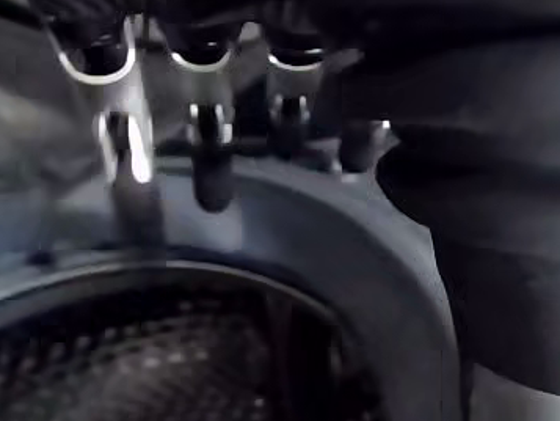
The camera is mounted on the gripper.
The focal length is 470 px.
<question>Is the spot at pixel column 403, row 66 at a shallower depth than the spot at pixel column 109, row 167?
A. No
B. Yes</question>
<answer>B</answer>
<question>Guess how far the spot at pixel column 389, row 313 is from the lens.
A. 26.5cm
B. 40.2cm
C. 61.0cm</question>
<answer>A</answer>
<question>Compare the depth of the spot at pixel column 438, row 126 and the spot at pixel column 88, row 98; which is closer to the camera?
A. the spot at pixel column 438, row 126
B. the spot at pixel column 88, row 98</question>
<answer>A</answer>
